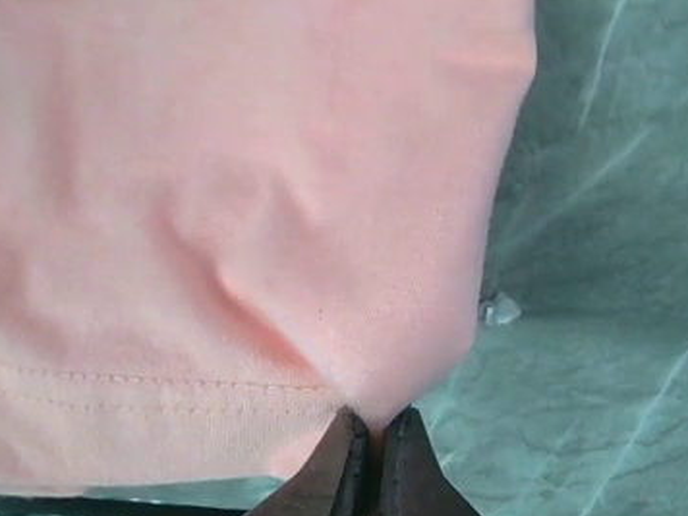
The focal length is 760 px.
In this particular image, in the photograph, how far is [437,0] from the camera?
0.517 feet

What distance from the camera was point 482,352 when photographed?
19.8cm

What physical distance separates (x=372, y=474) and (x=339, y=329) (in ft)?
0.14

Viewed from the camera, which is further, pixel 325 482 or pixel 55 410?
pixel 55 410

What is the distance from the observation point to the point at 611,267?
18.0cm

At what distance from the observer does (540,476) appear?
20.8 centimetres

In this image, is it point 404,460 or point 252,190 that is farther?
point 252,190

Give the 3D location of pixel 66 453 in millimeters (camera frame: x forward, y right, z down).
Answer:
(175, -63, 45)

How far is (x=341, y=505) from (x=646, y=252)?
0.377 feet

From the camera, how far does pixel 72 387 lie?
177 millimetres

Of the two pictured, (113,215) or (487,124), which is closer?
(487,124)

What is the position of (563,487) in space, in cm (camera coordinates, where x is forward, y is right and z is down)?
(20.8, 6.3, 6.6)

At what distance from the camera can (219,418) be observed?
16.5 centimetres

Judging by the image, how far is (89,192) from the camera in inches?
7.23

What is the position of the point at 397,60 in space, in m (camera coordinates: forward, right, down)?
(0.163, 0.011, -0.041)

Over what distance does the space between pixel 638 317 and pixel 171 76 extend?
124 millimetres

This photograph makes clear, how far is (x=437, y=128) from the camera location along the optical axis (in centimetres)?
15.9

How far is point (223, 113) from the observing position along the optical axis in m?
0.17

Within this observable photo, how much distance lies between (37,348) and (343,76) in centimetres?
9.4

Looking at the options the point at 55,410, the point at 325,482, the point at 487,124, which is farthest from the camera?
the point at 55,410

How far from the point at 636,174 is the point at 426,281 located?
61mm

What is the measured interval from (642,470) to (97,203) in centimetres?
15.7

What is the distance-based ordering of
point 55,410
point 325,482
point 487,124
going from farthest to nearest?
point 55,410 > point 487,124 > point 325,482
